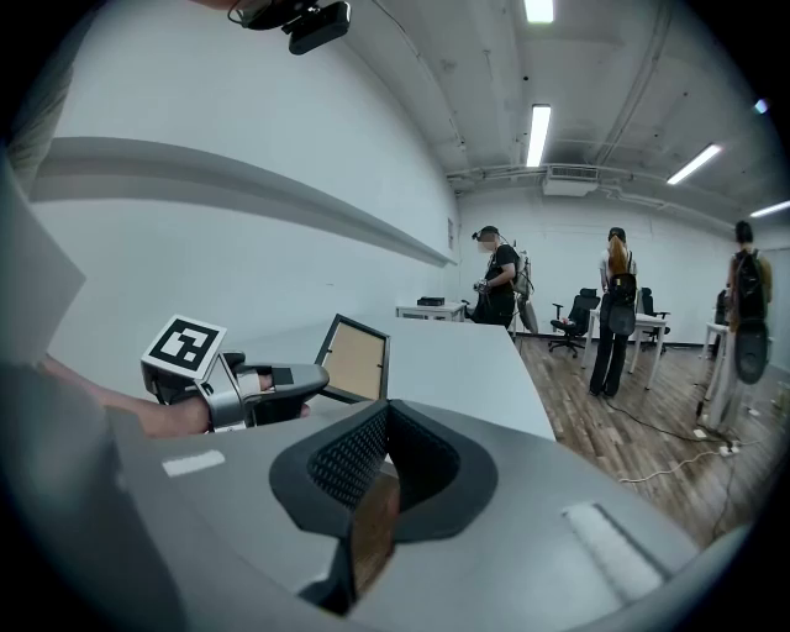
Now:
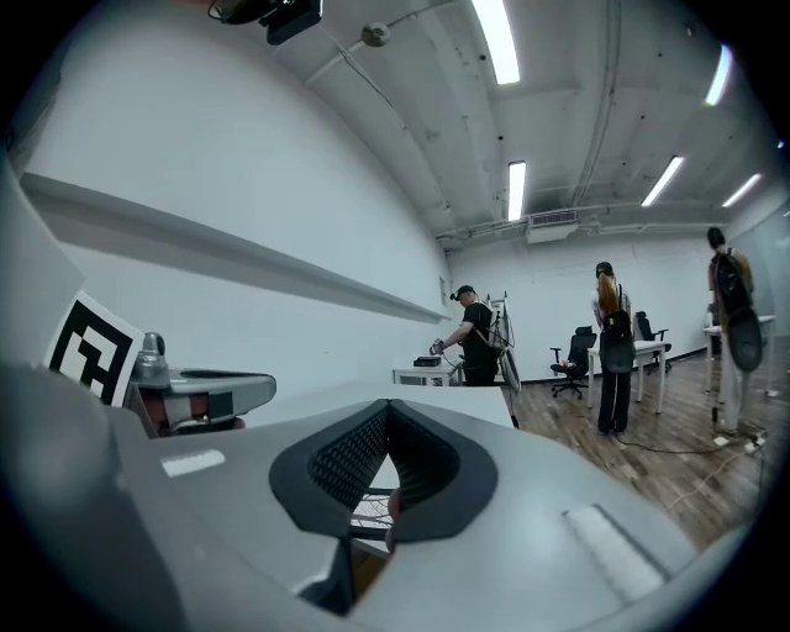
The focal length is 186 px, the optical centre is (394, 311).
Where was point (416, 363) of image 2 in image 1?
[420, 302]
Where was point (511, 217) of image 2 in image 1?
[529, 163]
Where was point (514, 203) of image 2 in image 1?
[534, 147]
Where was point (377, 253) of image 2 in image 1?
[384, 184]
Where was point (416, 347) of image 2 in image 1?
[420, 287]
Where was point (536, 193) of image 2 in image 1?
[558, 142]
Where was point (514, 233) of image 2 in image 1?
[530, 182]
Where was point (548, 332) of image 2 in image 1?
[552, 287]
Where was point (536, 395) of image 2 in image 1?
[532, 347]
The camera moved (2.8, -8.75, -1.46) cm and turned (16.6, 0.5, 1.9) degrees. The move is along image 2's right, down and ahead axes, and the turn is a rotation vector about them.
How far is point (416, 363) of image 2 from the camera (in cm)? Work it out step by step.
Match in image 1: (420, 302)
Lens distortion: small
Without the rotation = (420, 302) rotated by (-16.6, -0.5, -1.9) degrees = (420, 356)
Parallax in y = 356 − 363 = -7 px, too small to triangulate
Depth ≈ 189.1 cm
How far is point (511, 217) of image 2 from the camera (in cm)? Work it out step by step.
Match in image 1: (529, 163)
Lens distortion: too large to triangulate
Depth ≈ 235.3 cm
